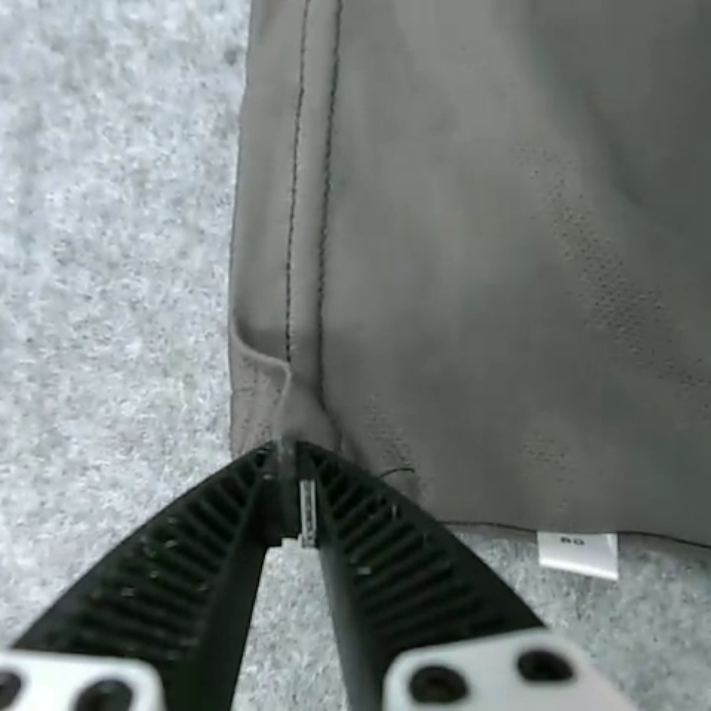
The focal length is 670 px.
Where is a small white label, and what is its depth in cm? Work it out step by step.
Location: (579, 551)
Endpoints: (537, 555), (616, 557)
Size in the image = sqrt((616 - 537)^2 + (557 - 555)^2) = 79 px
Real size: about 1.7 cm
Distance from the camera = focal length * real size / size in the image = 670 * 1.7 / 79 = 14.4 cm
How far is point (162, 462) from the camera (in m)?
0.147
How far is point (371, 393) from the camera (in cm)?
14.1
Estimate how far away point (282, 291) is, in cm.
13.7
